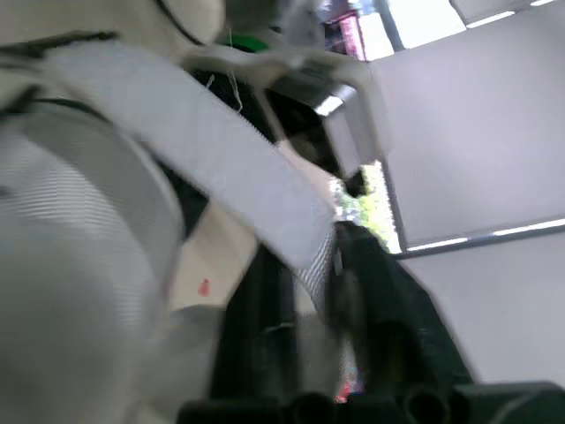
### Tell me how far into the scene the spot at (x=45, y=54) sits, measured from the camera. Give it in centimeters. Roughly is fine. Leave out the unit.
8

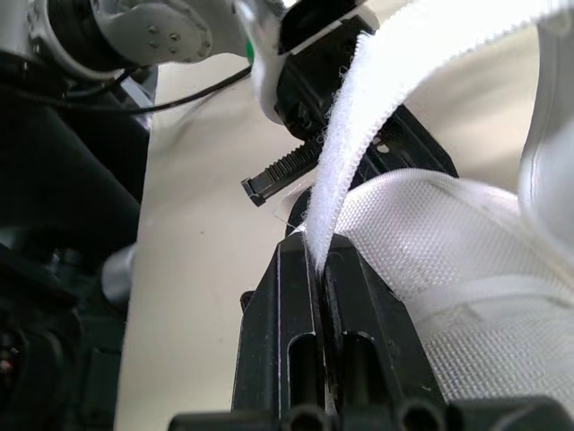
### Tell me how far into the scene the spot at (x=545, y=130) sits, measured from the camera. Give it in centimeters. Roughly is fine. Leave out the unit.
10

